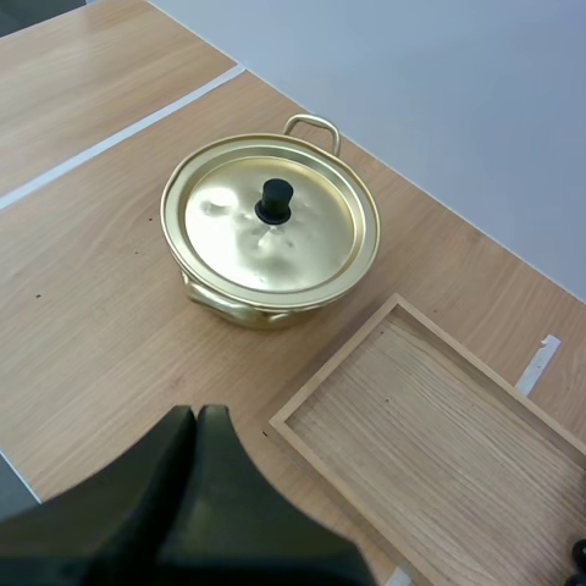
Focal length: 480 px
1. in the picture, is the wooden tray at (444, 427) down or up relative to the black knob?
down
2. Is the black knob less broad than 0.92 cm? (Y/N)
N
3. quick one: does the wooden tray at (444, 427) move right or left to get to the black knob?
left
